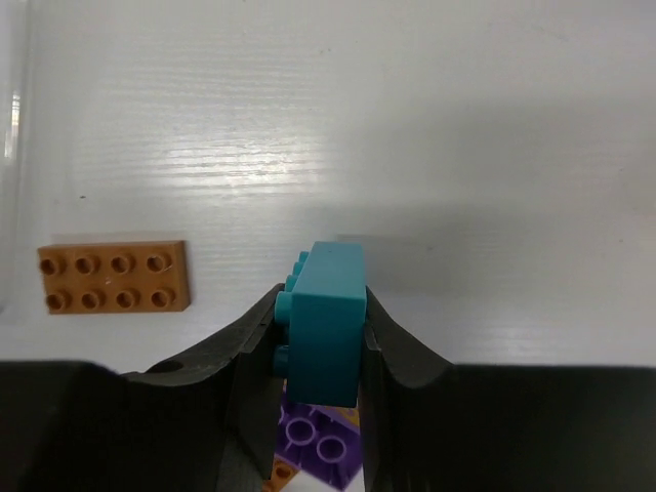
Planning a pinch grasp on the orange lego at <104, 277>: how wide is it in centimeters? No need to be exact. Leave out the unit.
3
What's the camera's distance to the purple lego at <315, 443> in centimeters? No need to be exact. Leave out the unit.
18
Could you tell me how long the orange lego at <104, 277> is in the real world in centimeters? No need to be exact. Leave out the unit.
6
